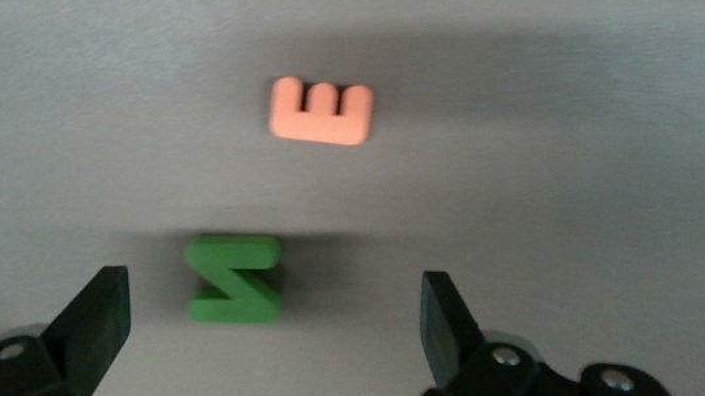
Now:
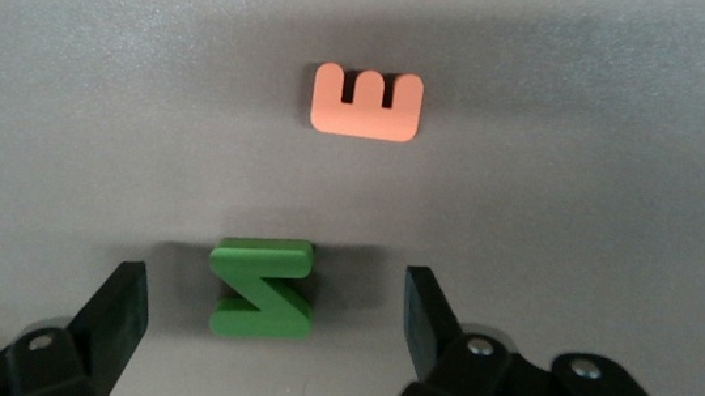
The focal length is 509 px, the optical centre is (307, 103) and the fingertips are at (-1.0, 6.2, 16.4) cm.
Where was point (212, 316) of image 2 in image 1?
[189, 305]
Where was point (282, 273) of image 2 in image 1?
[250, 265]
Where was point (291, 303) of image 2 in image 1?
[259, 292]
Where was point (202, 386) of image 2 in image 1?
[182, 369]
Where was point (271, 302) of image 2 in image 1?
[241, 291]
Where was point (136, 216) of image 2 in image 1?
[121, 216]
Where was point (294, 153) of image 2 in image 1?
[259, 157]
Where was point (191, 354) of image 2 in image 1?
[171, 340]
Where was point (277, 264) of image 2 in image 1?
[246, 257]
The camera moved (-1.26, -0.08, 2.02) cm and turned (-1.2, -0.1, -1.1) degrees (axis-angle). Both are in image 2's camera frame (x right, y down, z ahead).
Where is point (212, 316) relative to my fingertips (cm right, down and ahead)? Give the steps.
Match in image 1: (189, 305)
Lens distortion: small
Corrected for the turn = (189, 305) rotated by (1.2, 0.1, 1.1) degrees = (187, 290)
Disparity in y = 290 - 316 = -26 px
Pixels from centre = 290 - 103 = 187 px
Depth = (focal length × move down - pixels from centre × move ahead) / disparity = (509 × (-0.08) - 187 × 2.02) / (-26) = (-40.72 - 377.74) / (-26) = -418.46 / (-26) = 16.1 cm
Right of the camera = (x - centre x) × depth / focal length = (212 - 307) × 16.1 / 509 = -3.0 cm
Down from the camera = (y - centre y) × depth / focal length = (316 - 103) × 16.1 / 509 = 6.7 cm
From the fingertips = (right, down, depth) - fingertips = (-3.0, 6.7, 16.1) - (-1.0, 6.2, 16.4) = (-2.0, 0.5, -0.3) cm
If I closed now, would that point be between the fingertips? maybe
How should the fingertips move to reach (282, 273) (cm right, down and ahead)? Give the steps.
Match in image 1: (250, 265)
Lens distortion: small
Corrected for the turn = (250, 265) rotated by (1.2, 0.1, 1.1) degrees = (248, 252)
Disparity in x = 248 - 282 = -34 px
Pixels from centre = 248 - 307 = -59 px
Depth = (focal length × move right - pixels from centre × move ahead) / disparity = (509 × (-1.26) - (-59) × 2.02) / (-34) = (-641.34 - (-119.18)) / (-34) = -522.16 / (-34) = 15.4 cm
Right of the camera = (x - centre x) × depth / focal length = (282 - 307) × 15.4 / 509 = -0.8 cm
Down from the camera = (y - centre y) × depth / focal length = (273 - 103) × 15.4 / 509 = 5.1 cm
From the fingertips = (right, down, depth) - fingertips = (-0.8, 5.1, 15.4) - (-1.0, 6.2, 16.4) = (0.2, -1.1, -1.0) cm
If I closed now, would that point be between the fingertips? maybe
